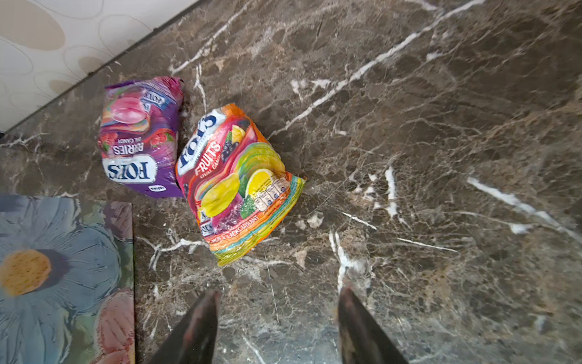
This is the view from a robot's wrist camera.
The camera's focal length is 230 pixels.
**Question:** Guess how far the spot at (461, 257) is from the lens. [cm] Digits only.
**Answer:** 18.2

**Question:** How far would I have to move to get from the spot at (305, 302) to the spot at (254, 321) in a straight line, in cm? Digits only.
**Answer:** 5.8

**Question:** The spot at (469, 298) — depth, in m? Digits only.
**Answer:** 0.178

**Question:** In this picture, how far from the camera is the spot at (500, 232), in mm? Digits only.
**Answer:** 176

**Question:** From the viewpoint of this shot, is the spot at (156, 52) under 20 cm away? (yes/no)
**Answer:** No.

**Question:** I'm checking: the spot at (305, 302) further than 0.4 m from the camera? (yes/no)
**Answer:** No.

